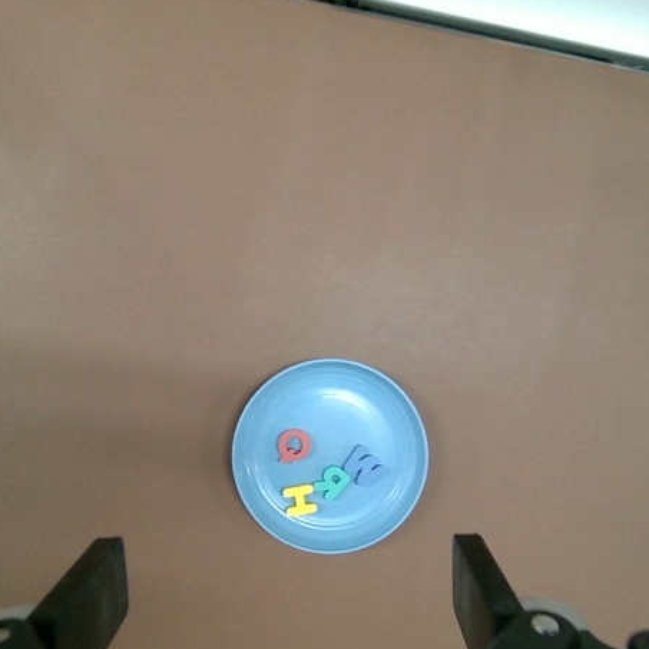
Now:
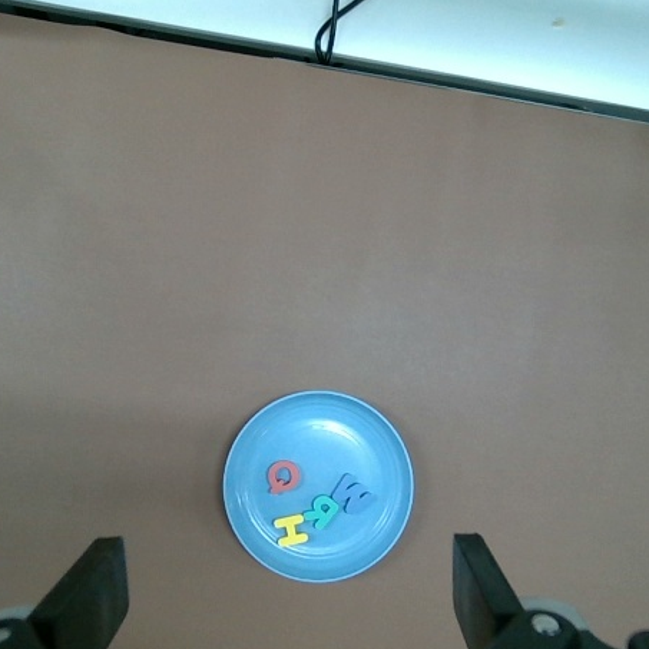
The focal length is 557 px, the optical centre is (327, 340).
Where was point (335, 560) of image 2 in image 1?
[345, 532]
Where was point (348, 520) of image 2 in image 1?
[359, 492]
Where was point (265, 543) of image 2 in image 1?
[273, 512]
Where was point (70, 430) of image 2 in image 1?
[76, 390]
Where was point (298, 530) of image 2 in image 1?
[307, 501]
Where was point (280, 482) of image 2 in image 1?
[290, 451]
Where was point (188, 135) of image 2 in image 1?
[203, 81]
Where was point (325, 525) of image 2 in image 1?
[336, 496]
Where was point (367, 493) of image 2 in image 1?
[379, 466]
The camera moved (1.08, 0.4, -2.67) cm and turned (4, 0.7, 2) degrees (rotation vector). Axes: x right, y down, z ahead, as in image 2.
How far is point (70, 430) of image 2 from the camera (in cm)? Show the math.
Same point in image 1: (76, 390)
Lens distortion: small
With the camera's turn undone = (76, 390) rotated by (-4, -0.7, -2) degrees = (68, 439)
Shift in y = 439 − 430 = 9 px, too small to triangulate
Estimated depth ≈ 59.4 cm
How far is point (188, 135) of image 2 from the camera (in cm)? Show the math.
Same point in image 1: (203, 81)
Lens distortion: small
With the camera's turn undone = (203, 81) rotated by (-4, -0.7, -2) degrees = (191, 131)
Shift in y = 131 − 135 = -4 px, too small to triangulate
Estimated depth ≈ 62.0 cm
